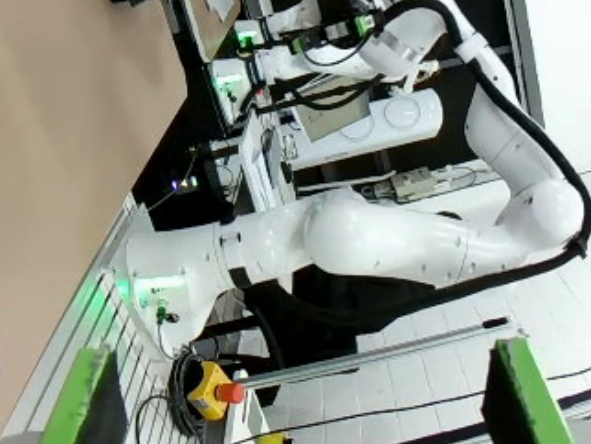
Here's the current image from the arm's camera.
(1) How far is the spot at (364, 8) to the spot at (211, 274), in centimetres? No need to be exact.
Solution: 47 centimetres
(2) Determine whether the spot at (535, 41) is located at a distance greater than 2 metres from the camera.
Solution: yes
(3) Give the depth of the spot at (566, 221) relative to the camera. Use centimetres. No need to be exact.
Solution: 94 centimetres
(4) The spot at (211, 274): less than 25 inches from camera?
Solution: no
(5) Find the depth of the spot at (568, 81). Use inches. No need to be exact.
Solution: 190 inches
